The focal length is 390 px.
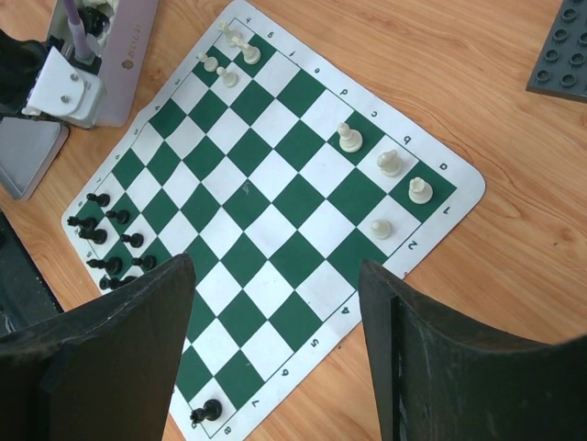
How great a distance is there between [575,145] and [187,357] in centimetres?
36.0

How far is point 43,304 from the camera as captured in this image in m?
0.459

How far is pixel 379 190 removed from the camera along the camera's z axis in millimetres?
324

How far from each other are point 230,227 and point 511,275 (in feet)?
0.775

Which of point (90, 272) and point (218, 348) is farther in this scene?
point (90, 272)

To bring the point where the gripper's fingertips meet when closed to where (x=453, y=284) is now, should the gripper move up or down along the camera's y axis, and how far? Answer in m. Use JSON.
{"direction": "down", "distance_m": 0.030}

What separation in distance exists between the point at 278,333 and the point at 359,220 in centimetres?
11.7

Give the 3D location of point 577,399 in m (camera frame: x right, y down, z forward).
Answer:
(0.029, 0.018, 0.041)

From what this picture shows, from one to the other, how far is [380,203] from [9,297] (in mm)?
467

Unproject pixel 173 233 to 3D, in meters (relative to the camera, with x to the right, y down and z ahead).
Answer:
(-0.122, 0.013, 0.400)

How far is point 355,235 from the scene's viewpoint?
0.325 m

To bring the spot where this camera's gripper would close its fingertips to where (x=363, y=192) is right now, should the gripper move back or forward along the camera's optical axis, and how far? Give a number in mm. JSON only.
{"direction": "forward", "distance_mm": 180}

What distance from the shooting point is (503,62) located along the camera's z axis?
30.5 centimetres

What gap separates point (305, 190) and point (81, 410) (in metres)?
0.291

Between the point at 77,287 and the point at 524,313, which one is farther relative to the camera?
the point at 77,287

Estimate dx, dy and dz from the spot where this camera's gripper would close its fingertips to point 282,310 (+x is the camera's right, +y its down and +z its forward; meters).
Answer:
(-0.003, 0.059, 0.189)

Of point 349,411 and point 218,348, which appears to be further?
point 218,348

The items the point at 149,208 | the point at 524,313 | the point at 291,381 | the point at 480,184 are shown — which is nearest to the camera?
the point at 524,313

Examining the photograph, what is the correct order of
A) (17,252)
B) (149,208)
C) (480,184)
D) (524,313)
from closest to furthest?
(524,313) < (480,184) < (149,208) < (17,252)

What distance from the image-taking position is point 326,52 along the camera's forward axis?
370 millimetres

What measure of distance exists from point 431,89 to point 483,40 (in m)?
0.054

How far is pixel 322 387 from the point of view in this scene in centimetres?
31.4

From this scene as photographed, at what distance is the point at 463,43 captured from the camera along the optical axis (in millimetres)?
320

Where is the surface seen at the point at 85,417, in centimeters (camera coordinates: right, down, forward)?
(-3.8, 3.6, 7.1)

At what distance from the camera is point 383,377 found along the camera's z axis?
0.108 m

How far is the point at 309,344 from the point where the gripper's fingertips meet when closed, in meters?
0.194

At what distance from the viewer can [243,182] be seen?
37.8cm
